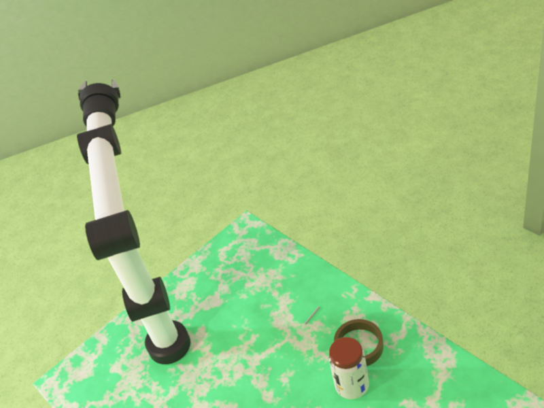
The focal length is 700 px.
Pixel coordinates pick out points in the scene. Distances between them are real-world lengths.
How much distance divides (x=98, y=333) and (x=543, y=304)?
1.51m

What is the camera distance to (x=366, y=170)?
2911 mm

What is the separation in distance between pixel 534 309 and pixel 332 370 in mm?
1326

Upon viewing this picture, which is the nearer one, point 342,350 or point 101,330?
point 342,350

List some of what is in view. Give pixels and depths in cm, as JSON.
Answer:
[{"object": "jar", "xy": [349, 368], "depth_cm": 118.4}]

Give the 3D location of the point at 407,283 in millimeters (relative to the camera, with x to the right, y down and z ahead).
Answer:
(475, 278, 2469)

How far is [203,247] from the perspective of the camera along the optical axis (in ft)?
5.20

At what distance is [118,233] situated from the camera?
1.13m

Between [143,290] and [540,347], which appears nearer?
[143,290]

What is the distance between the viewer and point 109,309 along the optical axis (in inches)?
103.58

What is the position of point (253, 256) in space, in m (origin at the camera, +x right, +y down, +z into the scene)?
(-0.039, 0.114, 1.540)

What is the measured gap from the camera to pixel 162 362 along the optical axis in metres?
1.37

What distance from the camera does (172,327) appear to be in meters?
1.36

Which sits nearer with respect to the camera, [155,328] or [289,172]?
[155,328]

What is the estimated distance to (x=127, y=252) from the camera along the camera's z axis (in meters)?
1.17

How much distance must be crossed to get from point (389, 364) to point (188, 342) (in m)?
0.39

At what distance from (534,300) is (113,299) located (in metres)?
1.50

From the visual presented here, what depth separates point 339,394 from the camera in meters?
1.26
